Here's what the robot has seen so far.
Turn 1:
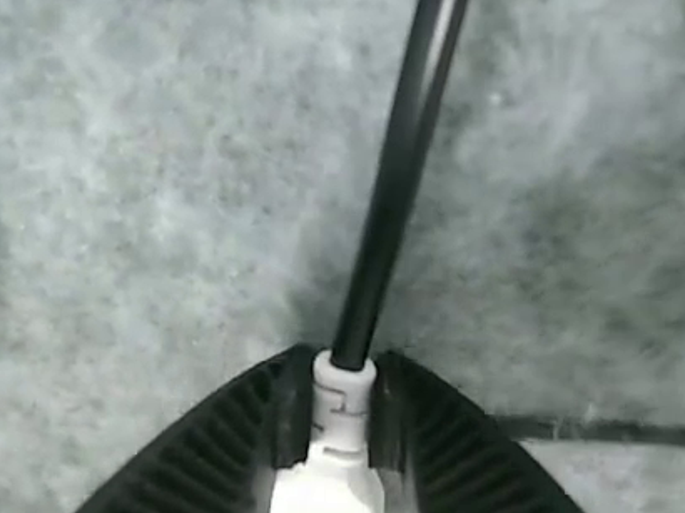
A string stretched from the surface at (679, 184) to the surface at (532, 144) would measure 2.2 centimeters.
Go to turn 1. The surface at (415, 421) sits 10.7 centimeters from the camera.
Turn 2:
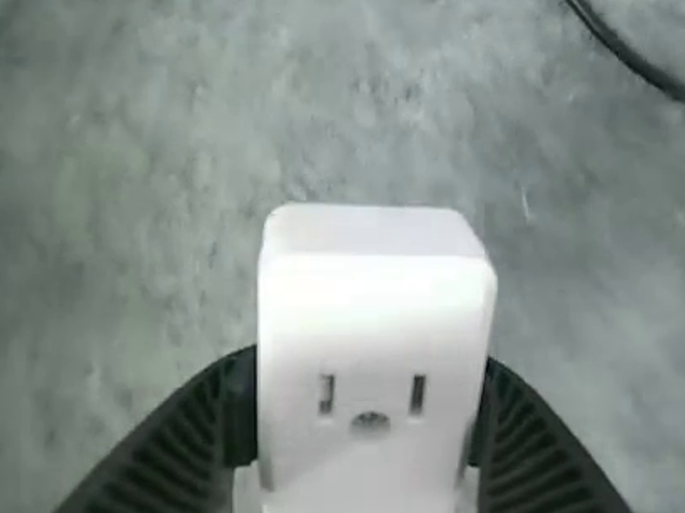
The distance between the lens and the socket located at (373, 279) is 10.3 centimeters.
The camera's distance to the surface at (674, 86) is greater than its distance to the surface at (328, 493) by 5.6 centimeters.
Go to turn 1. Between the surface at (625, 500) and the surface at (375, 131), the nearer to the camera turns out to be the surface at (375, 131).
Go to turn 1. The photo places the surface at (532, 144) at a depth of 10.1 centimeters.
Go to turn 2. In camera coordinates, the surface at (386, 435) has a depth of 11.3 centimeters.
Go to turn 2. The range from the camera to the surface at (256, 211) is 18.8 centimeters.
